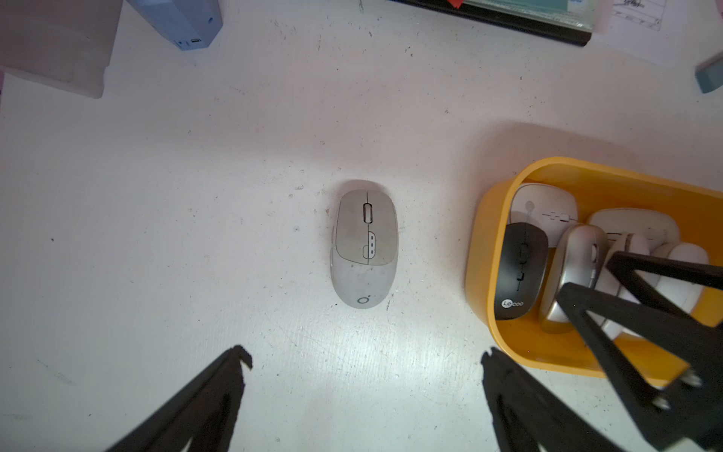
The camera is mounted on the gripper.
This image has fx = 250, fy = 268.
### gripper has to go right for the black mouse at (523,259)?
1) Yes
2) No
1) Yes

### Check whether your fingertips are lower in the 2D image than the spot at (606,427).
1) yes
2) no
2) no

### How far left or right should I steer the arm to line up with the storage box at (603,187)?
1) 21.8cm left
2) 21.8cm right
2) 21.8cm right

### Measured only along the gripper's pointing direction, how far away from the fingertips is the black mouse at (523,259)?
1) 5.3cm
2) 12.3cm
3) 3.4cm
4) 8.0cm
2) 12.3cm

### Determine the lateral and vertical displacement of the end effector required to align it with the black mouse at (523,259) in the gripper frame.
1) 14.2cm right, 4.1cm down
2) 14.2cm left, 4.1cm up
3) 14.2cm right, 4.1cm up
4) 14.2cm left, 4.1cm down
1) 14.2cm right, 4.1cm down

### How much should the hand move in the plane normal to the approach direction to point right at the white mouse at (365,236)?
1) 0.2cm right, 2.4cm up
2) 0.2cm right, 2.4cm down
2) 0.2cm right, 2.4cm down

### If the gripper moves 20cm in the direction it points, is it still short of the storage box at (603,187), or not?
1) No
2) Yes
1) No

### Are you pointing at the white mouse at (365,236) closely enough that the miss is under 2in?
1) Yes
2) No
1) Yes

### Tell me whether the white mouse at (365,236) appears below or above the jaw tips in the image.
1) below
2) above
2) above

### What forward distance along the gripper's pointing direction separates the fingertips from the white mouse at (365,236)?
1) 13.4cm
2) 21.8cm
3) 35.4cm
1) 13.4cm

